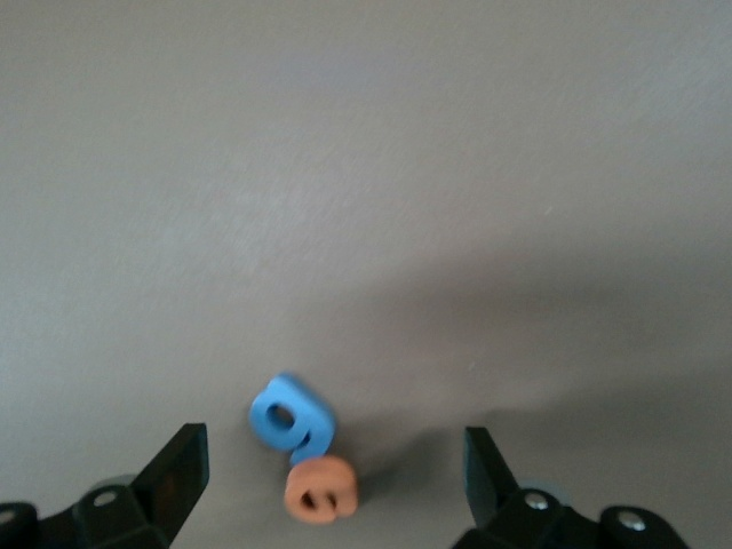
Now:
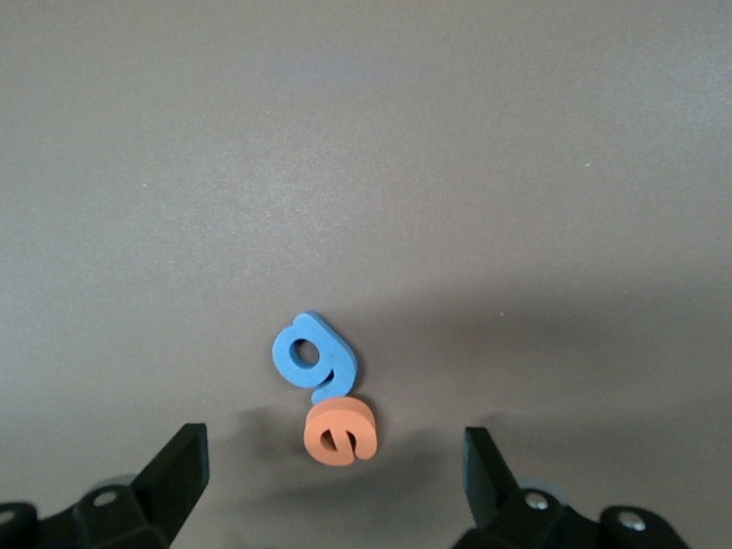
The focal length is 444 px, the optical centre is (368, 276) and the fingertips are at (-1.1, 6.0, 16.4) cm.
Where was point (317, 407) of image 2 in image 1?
[295, 470]
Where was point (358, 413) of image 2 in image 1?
[335, 475]
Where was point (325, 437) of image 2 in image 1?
[304, 499]
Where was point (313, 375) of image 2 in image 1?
[290, 438]
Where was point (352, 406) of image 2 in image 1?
[329, 468]
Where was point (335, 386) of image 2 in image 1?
[313, 445]
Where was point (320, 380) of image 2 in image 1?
[298, 442]
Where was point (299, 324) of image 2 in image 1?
[272, 389]
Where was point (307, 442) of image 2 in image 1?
[287, 504]
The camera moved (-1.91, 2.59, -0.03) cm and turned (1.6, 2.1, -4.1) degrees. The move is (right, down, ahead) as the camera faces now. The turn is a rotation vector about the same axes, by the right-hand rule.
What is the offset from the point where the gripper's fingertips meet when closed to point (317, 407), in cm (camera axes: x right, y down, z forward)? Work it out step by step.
In image 1: (295, 470)
Lens distortion: small
With the camera's turn undone = (295, 470) rotated by (-1.6, -2.1, 4.1) degrees = (263, 480)
Parallax in y = 480 - 407 = 73 px
Pixels from centre = 480 - 276 = 204 px
Depth = (focal length × move down - pixels from centre × move ahead) / parallax = (444 × 2.59 - 204 × (-0.03)) / 73 = (1149.96 - (-6.12)) / 73 = 1156.08 / 73 = 15.8 cm
Right of the camera = (x - centre x) × depth / focal length = (317 - 368) × 15.8 / 444 = -1.8 cm
Down from the camera = (y - centre y) × depth / focal length = (407 - 276) × 15.8 / 444 = 4.7 cm
Offset = (right, down, depth) - fingertips = (-1.8, 4.7, 15.8) - (-1.1, 6.0, 16.4) = (-0.7, -1.3, -0.6) cm
Would the fingertips close on that exact spot? maybe
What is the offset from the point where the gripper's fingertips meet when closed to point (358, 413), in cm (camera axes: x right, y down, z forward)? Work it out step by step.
In image 1: (335, 475)
Lens distortion: small
With the camera's turn undone = (335, 475) rotated by (-1.6, -2.1, 4.1) degrees = (303, 487)
Parallax in y = 487 - 413 = 74 px
Pixels from centre = 487 - 276 = 211 px
Depth = (focal length × move down - pixels from centre × move ahead) / parallax = (444 × 2.59 - 211 × (-0.03)) / 74 = (1149.96 - (-6.33)) / 74 = 1156.29 / 74 = 15.6 cm
Right of the camera = (x - centre x) × depth / focal length = (358 - 368) × 15.6 / 444 = -0.4 cm
Down from the camera = (y - centre y) × depth / focal length = (413 - 276) × 15.6 / 444 = 4.8 cm
Offset = (right, down, depth) - fingertips = (-0.4, 4.8, 15.6) - (-1.1, 6.0, 16.4) = (0.7, -1.2, -0.8) cm
Would the fingertips close on that exact spot? maybe
